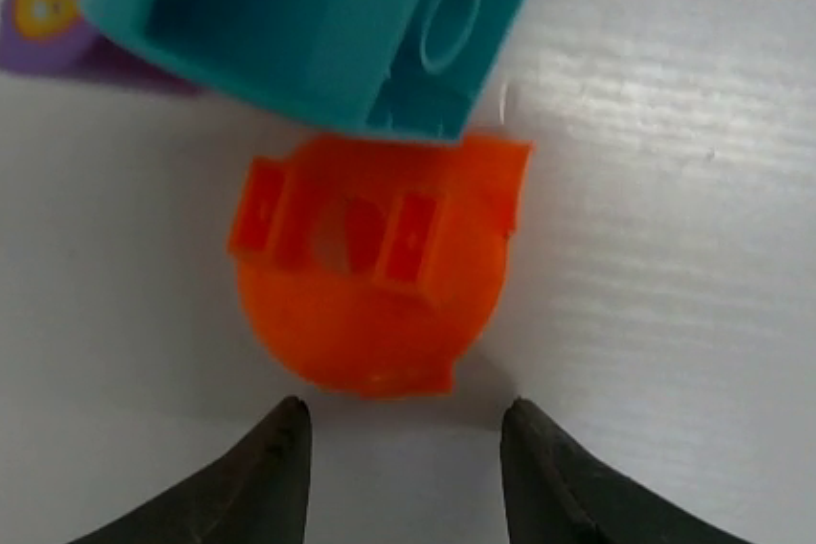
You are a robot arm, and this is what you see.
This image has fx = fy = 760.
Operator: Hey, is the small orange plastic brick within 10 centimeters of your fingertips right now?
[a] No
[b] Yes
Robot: b
